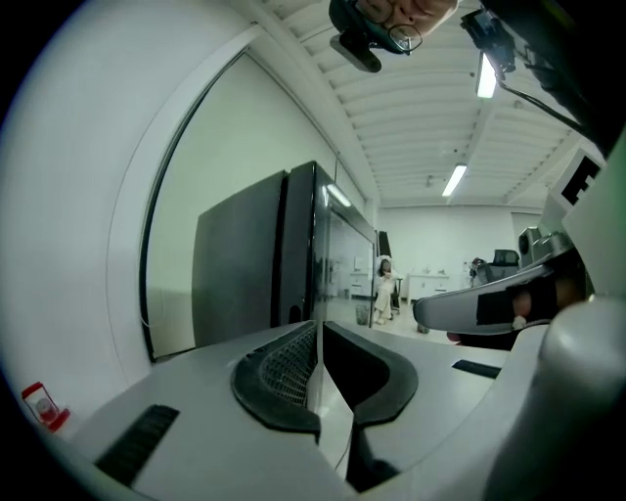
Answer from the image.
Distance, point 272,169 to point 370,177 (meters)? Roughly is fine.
2.7 meters
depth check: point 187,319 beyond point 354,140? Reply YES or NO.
NO
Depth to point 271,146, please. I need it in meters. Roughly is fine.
1.0 meters
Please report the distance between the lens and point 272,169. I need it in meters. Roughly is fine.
1.1 meters
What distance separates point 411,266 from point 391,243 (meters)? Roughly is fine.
0.8 meters
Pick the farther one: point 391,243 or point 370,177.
Point 391,243
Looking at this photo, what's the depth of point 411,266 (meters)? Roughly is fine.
3.5 meters
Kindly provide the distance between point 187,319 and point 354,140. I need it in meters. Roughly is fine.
2.9 meters
